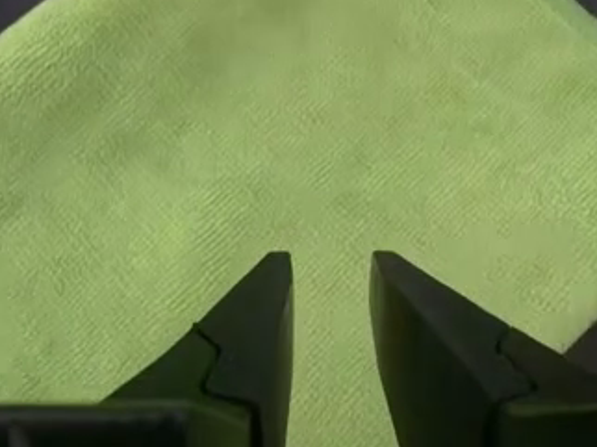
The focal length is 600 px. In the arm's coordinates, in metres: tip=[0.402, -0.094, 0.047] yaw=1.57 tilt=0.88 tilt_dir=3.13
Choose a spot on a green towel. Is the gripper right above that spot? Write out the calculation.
Green towel: pixel (321, 86)
Where the gripper would land: (315, 361)
Gap right in the picture: about 0.004 m
Gap up in the picture: about 0.085 m
Picture right, in the arm's axes = (cos(yaw), sin(yaw)) = (cos(1.57), sin(1.57)) = (0.001, 1.000)
Picture up, in the arm's axes = (-sin(yaw), cos(yaw)) = (-1.000, 0.001)
Move = gap right * picture right + gap up * picture up = 0.004 * (0.001, 1.000) + 0.085 * (-1.000, 0.001) = (-0.085, 0.004) m
New position = tip + move = (0.402, -0.094) + (-0.085, 0.004) = (0.317, -0.090) m
Distance to move = sqrt((-0.085)^2 + 0.004^2) = 0.085 m
Lined up (within 0.02 m)? 0.085 >= 0.02, so no
